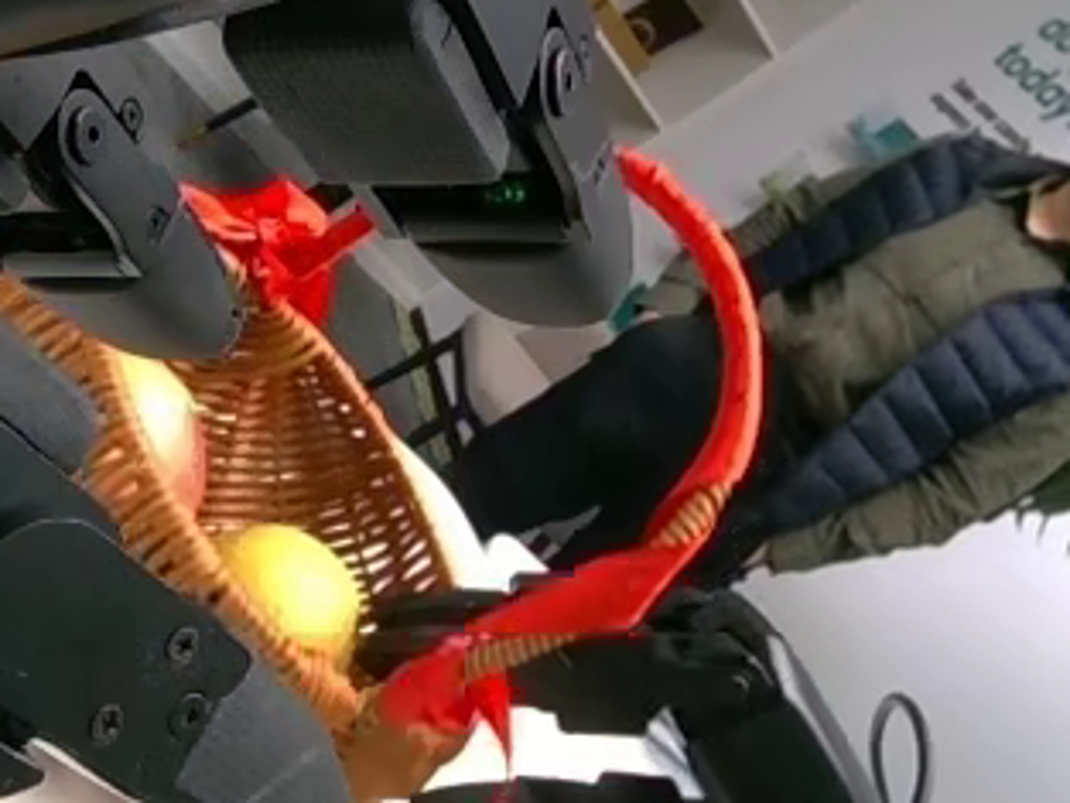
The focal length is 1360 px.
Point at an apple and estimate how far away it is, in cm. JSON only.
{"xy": [282, 568], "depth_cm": 39.3}
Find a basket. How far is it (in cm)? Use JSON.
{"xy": [299, 449], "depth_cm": 47.4}
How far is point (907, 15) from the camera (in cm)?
386.1
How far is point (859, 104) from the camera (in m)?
3.790
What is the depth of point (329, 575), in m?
0.402
